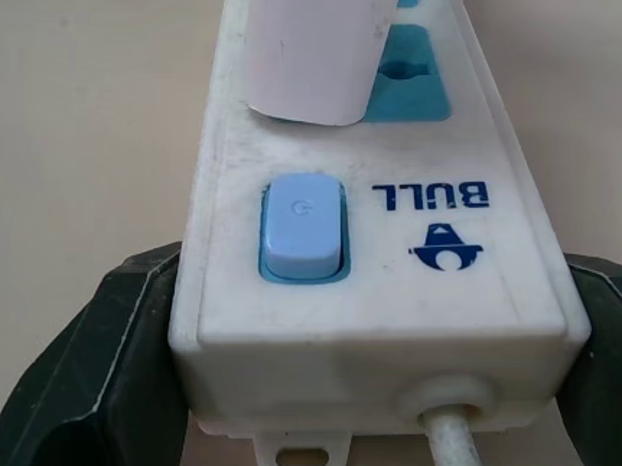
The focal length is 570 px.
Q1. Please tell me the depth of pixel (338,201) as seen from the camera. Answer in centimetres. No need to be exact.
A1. About 8 centimeters.

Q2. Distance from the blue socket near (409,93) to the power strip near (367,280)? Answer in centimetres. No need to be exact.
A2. About 4 centimeters.

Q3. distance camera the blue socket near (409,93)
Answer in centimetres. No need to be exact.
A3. About 10 centimeters.

